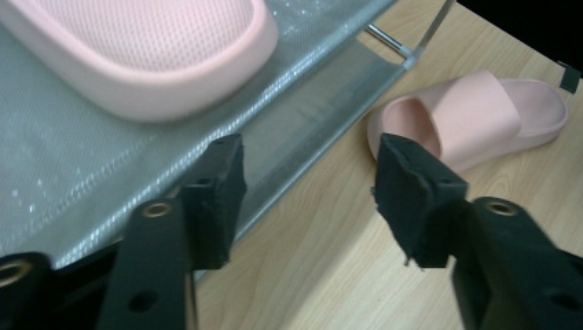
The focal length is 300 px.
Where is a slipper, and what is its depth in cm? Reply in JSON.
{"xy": [480, 117], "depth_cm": 28.5}
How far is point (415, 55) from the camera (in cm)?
39.1
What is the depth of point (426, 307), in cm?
28.0
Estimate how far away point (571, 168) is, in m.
0.355
